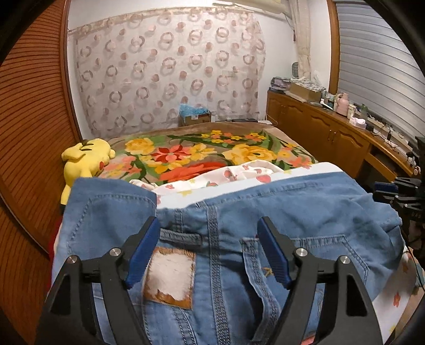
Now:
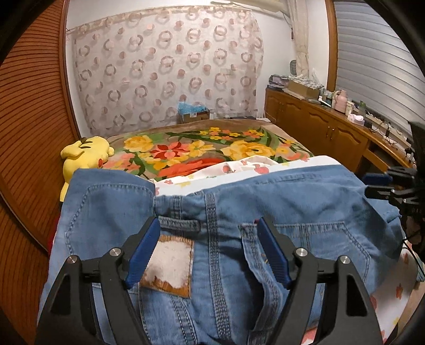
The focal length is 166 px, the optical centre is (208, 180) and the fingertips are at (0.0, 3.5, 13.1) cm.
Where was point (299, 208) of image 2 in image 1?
[301, 223]
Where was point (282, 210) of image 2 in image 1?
[283, 224]
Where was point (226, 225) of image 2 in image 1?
[227, 239]
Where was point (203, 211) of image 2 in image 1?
[204, 226]
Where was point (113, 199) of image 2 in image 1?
[114, 210]
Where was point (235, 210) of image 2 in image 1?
[237, 224]
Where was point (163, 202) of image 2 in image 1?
[164, 215]
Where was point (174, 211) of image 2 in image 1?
[175, 224]
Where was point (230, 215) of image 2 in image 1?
[232, 230]
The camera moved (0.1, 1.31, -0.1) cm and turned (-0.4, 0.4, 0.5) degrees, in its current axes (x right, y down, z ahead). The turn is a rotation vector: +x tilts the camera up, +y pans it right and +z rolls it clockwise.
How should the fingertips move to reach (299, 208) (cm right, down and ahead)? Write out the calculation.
In image 1: (301, 223)
Lens distortion: too large to triangulate
Depth ≈ 17.0 cm
Right of the camera ≈ 10.6 cm
Down from the camera ≈ 3.3 cm
From the fingertips = (right, down, depth) - fingertips = (10.6, 3.3, 17.0) - (0.0, 3.5, 13.1) = (10.6, -0.2, 3.9) cm
Would the fingertips close on that exact spot? no
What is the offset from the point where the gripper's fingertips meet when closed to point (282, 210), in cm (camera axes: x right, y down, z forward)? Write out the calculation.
In image 1: (283, 224)
Lens distortion: too large to triangulate
Depth ≈ 17.3 cm
Right of the camera ≈ 8.3 cm
Down from the camera ≈ 3.4 cm
From the fingertips = (right, down, depth) - fingertips = (8.3, 3.4, 17.3) - (0.0, 3.5, 13.1) = (8.3, -0.1, 4.2) cm
Would the fingertips close on that exact spot? no
